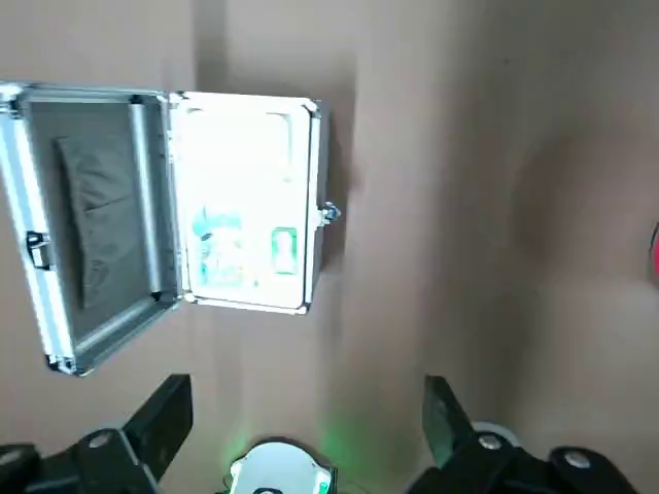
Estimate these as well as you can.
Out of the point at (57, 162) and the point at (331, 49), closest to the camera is the point at (57, 162).
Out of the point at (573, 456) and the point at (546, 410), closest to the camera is the point at (573, 456).
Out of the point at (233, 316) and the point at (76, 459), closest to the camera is the point at (76, 459).
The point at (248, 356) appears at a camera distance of 67.5 cm.
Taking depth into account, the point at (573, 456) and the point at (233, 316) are 60.3 cm apart.
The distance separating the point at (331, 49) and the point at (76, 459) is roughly 51.3 cm.
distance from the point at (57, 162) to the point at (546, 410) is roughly 74.9 cm
